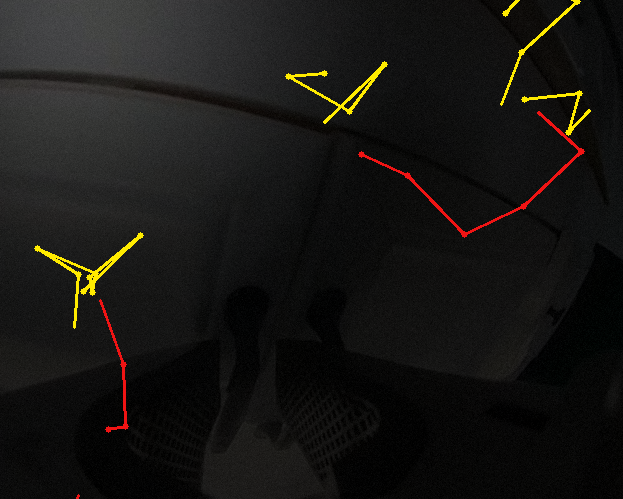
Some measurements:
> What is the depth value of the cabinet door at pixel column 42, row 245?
6.1 centimetres.
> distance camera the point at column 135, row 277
8.3 centimetres.
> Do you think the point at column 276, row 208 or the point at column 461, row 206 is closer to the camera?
The point at column 276, row 208.
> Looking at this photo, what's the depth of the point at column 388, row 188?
9.4 centimetres.
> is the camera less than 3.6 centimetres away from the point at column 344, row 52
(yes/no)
No.
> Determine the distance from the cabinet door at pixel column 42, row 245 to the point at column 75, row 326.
4.4 centimetres.
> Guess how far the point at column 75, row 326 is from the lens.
8.0 centimetres.
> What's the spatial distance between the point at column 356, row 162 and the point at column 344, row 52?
3.8 centimetres.
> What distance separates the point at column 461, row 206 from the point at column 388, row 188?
5.0 centimetres.
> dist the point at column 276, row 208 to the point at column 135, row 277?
6.5 centimetres.
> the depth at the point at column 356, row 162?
8.7 centimetres.
